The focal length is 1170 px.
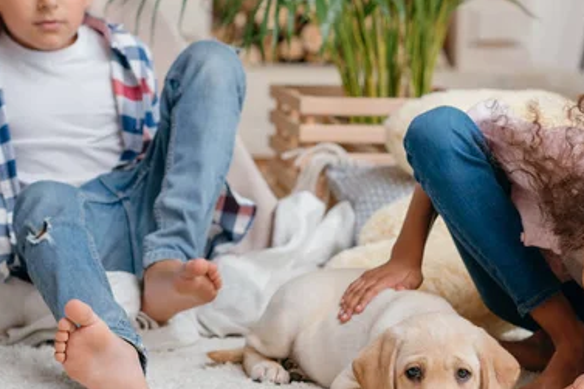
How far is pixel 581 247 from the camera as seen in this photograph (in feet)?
3.94

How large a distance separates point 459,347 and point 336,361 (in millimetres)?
231

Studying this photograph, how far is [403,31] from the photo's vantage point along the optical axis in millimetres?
2570

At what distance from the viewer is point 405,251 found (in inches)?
58.2

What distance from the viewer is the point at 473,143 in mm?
1401

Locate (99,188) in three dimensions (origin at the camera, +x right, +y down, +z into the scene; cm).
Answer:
(-28, -1, 169)

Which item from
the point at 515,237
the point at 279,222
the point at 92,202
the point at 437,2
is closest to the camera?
the point at 515,237

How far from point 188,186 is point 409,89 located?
3.56 feet

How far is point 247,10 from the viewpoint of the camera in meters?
3.57

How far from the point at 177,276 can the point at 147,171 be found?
30cm

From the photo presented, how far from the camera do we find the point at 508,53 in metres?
3.44

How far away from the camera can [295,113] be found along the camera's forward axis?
2.52 metres

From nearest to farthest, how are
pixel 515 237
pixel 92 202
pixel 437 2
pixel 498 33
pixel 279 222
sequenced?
pixel 515 237 < pixel 92 202 < pixel 279 222 < pixel 437 2 < pixel 498 33

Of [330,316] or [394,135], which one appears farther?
[394,135]

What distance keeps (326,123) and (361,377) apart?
138 cm

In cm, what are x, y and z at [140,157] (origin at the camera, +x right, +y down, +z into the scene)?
(-23, -6, 179)

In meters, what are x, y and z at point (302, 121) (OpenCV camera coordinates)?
(0.02, -0.15, 2.44)

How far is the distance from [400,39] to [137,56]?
0.88 m

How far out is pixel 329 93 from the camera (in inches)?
109

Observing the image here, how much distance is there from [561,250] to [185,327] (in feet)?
1.97

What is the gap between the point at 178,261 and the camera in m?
1.52

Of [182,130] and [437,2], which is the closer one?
[182,130]

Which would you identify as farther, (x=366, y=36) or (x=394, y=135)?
(x=366, y=36)
